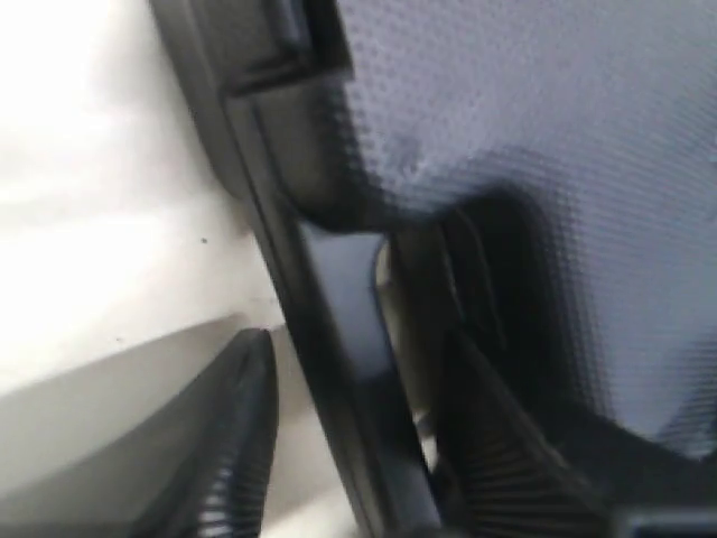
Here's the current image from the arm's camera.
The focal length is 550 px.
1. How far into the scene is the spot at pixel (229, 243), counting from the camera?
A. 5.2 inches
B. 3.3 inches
A.
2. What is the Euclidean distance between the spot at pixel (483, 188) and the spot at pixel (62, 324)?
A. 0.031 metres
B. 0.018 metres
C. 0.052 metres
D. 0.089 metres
D.
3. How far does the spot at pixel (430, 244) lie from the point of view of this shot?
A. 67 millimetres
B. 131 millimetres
B.
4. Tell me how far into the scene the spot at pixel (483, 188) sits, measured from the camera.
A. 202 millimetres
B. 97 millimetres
B.
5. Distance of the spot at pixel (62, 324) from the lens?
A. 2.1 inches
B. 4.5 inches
B.
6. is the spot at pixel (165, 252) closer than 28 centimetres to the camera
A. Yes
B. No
A.
